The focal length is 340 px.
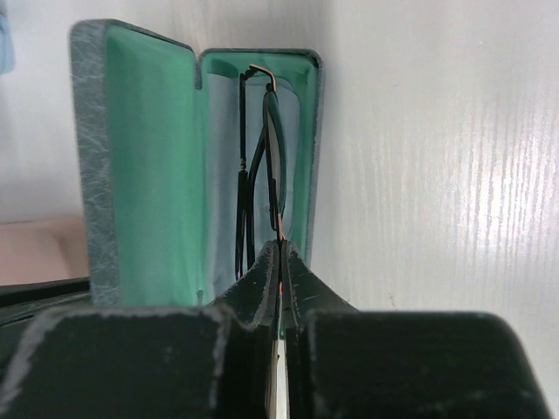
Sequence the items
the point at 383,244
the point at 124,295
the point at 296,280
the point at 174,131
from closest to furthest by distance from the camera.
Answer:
the point at 296,280, the point at 124,295, the point at 174,131, the point at 383,244

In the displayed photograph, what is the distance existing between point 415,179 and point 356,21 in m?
0.084

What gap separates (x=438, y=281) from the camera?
7.24 inches

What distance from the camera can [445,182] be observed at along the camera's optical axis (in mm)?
171

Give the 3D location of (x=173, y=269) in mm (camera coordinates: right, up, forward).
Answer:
(-57, -30, 177)

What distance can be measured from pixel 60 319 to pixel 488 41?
18.7cm

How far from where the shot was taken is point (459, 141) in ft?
0.542

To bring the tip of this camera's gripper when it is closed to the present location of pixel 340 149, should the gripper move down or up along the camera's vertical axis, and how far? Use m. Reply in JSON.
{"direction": "up", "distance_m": 0.050}

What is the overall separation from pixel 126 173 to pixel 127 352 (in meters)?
0.123

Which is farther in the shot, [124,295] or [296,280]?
[124,295]

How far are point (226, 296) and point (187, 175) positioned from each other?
0.349ft

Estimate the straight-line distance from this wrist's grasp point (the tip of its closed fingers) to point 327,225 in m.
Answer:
0.053

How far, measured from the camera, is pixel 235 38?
18.6 centimetres

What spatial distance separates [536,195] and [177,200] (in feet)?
0.576

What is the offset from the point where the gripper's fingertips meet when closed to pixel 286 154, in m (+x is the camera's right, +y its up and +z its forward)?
(0.003, 0.046, 0.029)

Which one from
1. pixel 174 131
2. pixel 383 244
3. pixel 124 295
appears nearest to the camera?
pixel 124 295

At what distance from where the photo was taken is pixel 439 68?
0.526 ft

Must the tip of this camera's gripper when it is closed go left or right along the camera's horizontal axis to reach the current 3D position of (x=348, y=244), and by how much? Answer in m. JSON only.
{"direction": "right", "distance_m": 0.038}

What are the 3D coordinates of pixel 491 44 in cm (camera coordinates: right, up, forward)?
(9.4, 7.6, 15.2)

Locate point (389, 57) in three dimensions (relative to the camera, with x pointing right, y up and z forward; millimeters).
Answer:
(52, 76, 166)

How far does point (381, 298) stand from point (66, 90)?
0.243 m

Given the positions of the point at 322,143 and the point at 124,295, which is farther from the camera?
the point at 322,143

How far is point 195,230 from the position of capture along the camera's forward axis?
188 mm

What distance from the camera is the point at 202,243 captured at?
7.49 inches

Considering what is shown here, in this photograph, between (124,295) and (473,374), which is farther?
(124,295)

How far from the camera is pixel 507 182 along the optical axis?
0.163 meters

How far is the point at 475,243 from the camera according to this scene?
0.174 meters
